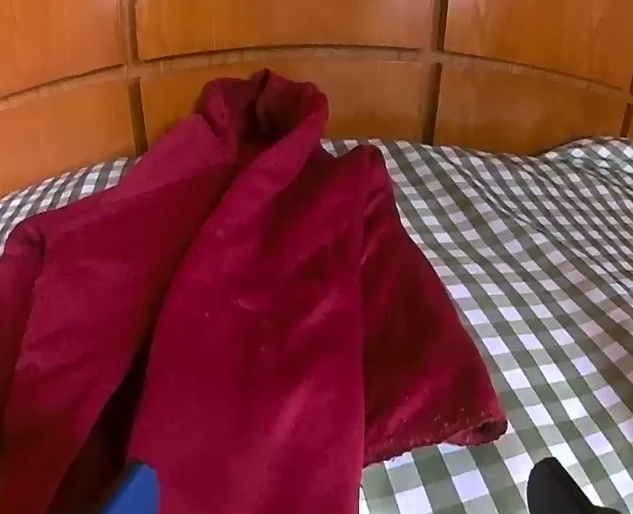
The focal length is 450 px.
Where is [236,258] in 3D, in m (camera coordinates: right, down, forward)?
(-0.050, 0.000, 0.276)

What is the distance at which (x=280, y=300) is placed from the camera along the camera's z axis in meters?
0.26

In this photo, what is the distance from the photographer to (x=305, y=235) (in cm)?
33.7

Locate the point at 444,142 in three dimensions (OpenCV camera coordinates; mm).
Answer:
(188, -178, 632)

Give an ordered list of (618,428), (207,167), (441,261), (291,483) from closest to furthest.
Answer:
1. (291,483)
2. (618,428)
3. (441,261)
4. (207,167)

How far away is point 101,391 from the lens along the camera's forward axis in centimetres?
18.5

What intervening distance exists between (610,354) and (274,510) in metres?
0.24

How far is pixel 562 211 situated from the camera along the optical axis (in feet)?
1.51

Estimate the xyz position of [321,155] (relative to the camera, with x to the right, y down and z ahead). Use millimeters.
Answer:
(4, -105, 449)

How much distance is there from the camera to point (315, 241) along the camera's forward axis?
0.34 meters

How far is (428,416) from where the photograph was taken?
7.99 inches

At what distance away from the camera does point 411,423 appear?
20.1 cm

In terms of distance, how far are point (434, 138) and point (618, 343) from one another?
43.9 cm

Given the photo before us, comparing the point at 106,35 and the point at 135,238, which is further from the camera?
the point at 106,35

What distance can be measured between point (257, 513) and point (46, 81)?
571 millimetres

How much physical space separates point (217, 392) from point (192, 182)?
256 millimetres

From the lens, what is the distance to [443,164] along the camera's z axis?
19.15 inches

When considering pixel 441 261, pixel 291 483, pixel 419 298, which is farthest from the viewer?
pixel 441 261

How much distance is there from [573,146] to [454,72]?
227mm

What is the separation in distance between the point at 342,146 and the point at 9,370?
1.412ft

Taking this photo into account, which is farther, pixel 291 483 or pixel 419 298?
pixel 419 298

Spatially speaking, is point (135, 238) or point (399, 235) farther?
point (399, 235)

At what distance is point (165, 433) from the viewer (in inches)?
6.46
